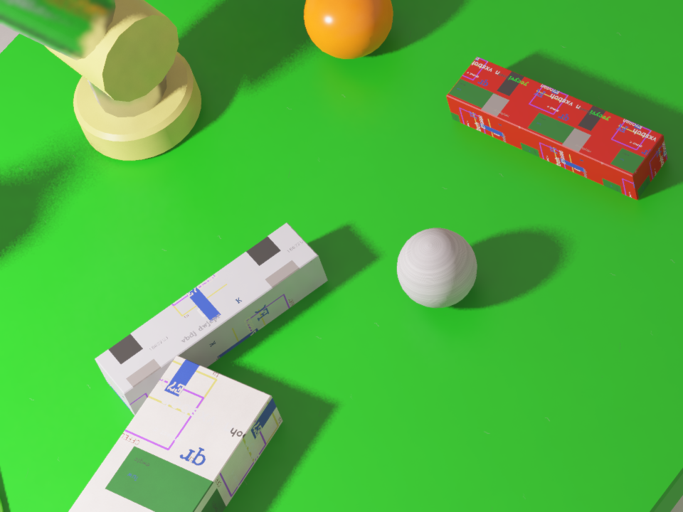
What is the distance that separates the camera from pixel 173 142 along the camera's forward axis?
7.077ft

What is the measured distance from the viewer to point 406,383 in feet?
6.50

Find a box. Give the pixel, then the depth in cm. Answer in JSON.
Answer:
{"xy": [558, 127], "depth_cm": 204.9}

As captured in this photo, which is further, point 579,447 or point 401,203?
point 401,203

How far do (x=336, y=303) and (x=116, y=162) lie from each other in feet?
0.84

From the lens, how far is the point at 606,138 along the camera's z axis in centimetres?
203.3

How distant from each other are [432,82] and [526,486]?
0.40 metres

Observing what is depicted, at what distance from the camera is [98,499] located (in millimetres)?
1933

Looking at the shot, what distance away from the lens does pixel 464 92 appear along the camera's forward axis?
209.0cm

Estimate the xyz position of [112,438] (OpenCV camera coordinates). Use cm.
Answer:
(-18.1, 14.4, 201.0)

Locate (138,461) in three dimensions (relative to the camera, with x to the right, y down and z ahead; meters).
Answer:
(-0.155, 0.157, 1.944)

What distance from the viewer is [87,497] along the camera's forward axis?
1936 millimetres

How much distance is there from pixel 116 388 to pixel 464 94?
14.69 inches

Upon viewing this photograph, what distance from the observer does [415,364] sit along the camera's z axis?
199.0cm

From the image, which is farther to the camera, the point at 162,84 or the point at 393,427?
the point at 162,84

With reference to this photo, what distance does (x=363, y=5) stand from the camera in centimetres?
212.8

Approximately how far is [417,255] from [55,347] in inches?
12.44
